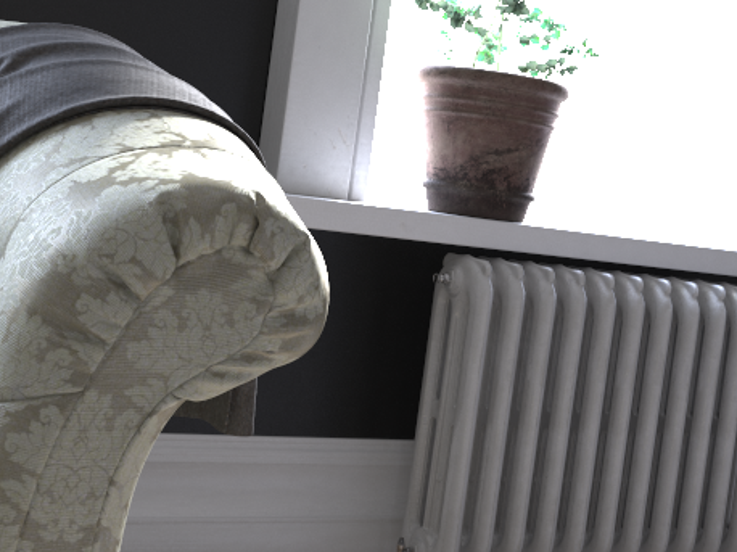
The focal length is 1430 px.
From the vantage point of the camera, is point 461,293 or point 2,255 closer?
point 2,255

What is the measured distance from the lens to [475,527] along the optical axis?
3.34m

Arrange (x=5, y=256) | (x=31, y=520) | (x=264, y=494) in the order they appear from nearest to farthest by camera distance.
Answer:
(x=31, y=520), (x=5, y=256), (x=264, y=494)

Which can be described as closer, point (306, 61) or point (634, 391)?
point (306, 61)

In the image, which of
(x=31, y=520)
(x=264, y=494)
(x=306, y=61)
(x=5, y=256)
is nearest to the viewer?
(x=31, y=520)

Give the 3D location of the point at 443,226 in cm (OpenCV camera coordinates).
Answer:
(17, -11, 328)

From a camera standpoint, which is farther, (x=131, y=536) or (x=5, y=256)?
(x=131, y=536)

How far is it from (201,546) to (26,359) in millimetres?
1919

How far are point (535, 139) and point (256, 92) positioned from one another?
658mm

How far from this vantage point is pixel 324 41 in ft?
10.7

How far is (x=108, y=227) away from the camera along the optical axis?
1.57m

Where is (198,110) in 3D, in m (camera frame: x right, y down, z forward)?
(-0.22, -0.22, 1.92)

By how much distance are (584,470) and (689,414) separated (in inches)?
15.5

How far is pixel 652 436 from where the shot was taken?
11.5ft

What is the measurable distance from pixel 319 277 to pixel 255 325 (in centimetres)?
9

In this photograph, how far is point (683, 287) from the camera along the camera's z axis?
3557 millimetres

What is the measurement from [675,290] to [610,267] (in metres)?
0.32

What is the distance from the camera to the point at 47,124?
1887mm

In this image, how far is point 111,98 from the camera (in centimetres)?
189

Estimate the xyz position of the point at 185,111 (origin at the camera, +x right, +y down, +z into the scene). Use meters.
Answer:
(-0.24, -0.22, 1.92)

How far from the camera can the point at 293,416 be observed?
3502 mm

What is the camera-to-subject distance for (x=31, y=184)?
1.79 metres

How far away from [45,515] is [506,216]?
1970 mm
